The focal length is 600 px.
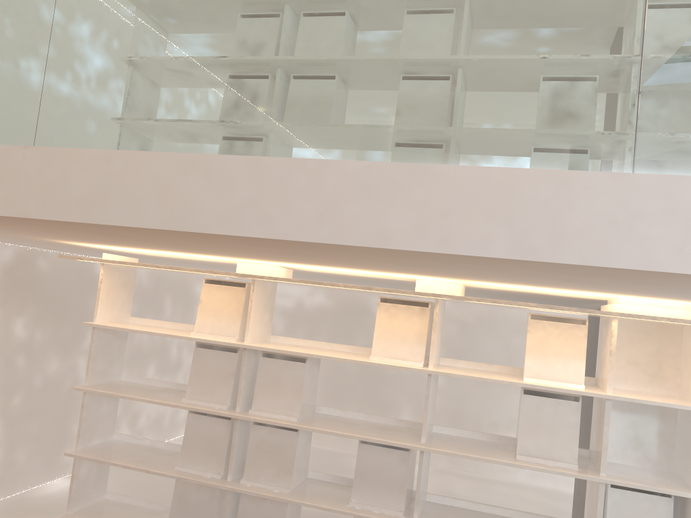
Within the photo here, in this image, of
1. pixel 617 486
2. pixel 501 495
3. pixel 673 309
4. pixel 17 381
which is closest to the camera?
pixel 673 309

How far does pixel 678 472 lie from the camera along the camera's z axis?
2543 mm

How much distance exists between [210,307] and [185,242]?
0.99 m

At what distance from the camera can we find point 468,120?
160 cm

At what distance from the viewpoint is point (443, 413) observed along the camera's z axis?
663cm

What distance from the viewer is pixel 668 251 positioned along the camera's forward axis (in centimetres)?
134

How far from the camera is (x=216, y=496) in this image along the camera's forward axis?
115 inches

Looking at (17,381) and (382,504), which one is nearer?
(382,504)

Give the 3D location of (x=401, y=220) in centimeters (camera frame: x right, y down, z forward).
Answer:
(14, -10, 151)

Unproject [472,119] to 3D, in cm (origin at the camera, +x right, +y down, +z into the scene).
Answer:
(34, -37, 160)

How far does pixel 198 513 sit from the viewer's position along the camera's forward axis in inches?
115

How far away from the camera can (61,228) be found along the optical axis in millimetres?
2115

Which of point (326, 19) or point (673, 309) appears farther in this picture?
point (673, 309)

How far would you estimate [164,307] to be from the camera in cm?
612

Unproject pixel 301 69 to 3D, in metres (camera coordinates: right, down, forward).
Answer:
(-0.13, -0.55, 1.74)

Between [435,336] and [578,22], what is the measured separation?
1.49 m

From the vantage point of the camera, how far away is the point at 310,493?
281 cm

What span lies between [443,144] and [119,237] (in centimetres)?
126

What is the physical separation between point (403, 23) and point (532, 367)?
159 cm

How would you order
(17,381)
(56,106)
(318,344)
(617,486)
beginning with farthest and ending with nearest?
(17,381)
(318,344)
(617,486)
(56,106)

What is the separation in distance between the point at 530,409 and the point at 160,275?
171 inches

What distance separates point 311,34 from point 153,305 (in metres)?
4.70

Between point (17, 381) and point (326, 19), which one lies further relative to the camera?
point (17, 381)
